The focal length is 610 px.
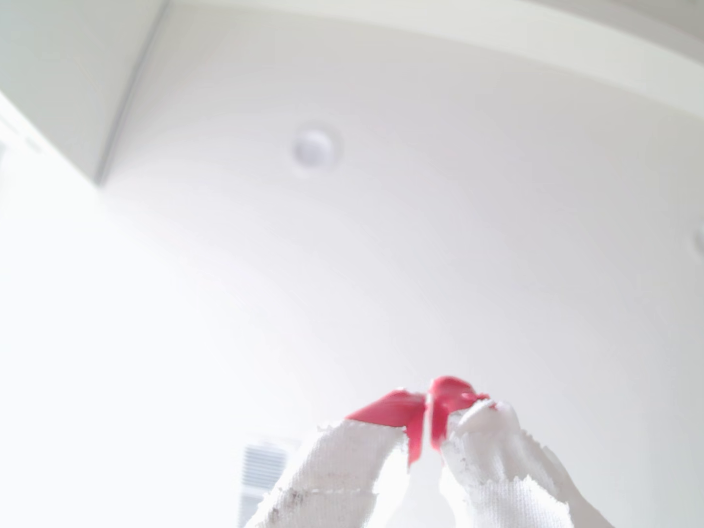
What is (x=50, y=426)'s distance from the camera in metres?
0.824

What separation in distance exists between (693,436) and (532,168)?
0.534 meters

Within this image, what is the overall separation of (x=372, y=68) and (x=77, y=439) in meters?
0.744

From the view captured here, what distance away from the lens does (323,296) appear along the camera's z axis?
0.851 m

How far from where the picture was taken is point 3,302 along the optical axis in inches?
33.13

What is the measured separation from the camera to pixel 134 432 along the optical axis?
0.824 m

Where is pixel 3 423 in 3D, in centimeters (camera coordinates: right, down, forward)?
(-60.1, 26.6, 82.2)

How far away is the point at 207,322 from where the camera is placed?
84.4cm

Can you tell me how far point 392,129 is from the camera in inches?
34.40

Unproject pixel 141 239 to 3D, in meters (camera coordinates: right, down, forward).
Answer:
(-0.315, -0.037, 0.854)

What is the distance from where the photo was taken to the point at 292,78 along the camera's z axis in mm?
877

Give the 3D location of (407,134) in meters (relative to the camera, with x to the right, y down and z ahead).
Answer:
(0.081, -0.192, 0.874)

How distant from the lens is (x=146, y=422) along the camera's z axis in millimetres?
826

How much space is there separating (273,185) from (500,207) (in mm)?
333

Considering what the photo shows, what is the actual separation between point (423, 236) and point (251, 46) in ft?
1.311

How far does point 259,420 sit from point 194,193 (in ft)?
1.128

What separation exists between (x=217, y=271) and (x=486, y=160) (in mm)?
426

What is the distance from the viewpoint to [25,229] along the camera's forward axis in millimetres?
854
